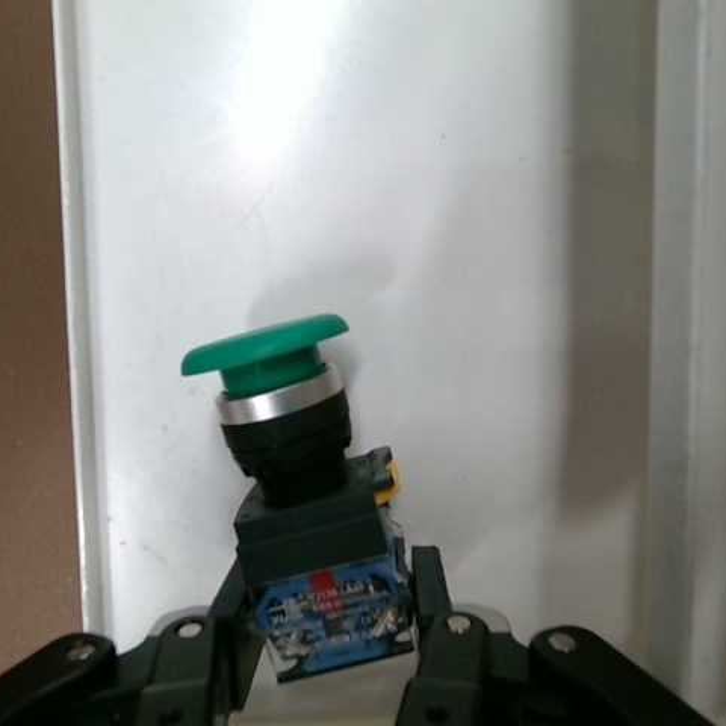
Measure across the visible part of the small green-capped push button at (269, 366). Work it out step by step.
Real size ~ 1.4 cm
Endpoints: (258, 329), (276, 390)
Apparent size = sqrt((276 - 258)**2 + (390 - 329)**2) = 64 px
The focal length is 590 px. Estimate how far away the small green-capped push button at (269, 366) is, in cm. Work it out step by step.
Distance = focal length * real size / apparent size = 590 * 1.4 / 64 = 12.9 cm
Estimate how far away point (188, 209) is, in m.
0.186
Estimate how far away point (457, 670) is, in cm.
10.0
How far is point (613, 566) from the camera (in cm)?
19.9
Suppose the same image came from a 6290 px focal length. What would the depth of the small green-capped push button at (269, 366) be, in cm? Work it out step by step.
Distance = focal length * real size / apparent size = 6290 * 1.4 / 64 = 137.6 cm
